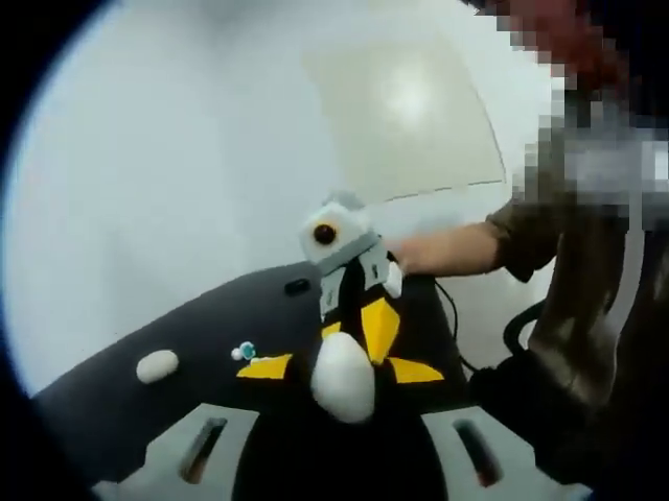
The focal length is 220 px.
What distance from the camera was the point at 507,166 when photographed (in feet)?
1.90

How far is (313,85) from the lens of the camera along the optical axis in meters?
0.66

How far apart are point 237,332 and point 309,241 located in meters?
0.17

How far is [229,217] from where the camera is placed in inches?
33.90

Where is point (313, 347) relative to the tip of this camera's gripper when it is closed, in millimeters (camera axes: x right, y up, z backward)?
(-25, -38, -78)

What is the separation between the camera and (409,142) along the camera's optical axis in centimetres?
65.2

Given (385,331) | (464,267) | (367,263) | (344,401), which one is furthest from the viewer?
(464,267)

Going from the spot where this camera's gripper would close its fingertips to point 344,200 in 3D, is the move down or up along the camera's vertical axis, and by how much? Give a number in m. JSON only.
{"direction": "up", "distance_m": 0.109}

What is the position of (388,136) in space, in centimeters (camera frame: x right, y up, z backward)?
(16.0, 40.6, -66.2)

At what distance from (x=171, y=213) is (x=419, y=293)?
2.483 feet

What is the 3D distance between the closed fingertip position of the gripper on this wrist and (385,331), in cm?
3.8

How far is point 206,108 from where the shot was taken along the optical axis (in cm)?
69.8

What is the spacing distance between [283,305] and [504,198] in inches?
30.62

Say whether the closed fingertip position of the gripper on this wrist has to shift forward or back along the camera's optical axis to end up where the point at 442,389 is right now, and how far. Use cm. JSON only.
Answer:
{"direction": "back", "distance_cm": 5.6}

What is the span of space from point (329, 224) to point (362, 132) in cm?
61.1

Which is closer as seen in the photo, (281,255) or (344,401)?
(344,401)

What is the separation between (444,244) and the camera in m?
0.32

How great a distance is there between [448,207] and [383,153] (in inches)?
11.27

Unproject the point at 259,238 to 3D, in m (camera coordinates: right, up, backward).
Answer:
(-0.332, 0.071, -0.861)

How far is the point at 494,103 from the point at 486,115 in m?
0.08

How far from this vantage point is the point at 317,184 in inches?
29.80

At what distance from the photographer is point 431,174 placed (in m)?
0.66

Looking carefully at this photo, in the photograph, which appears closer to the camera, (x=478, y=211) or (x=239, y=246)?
(x=478, y=211)

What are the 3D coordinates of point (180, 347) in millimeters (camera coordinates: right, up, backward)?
(-242, -137, -246)

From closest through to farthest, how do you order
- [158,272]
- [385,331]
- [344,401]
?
[344,401]
[385,331]
[158,272]

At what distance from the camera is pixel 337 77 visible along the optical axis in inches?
25.04

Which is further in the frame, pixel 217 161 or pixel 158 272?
pixel 217 161
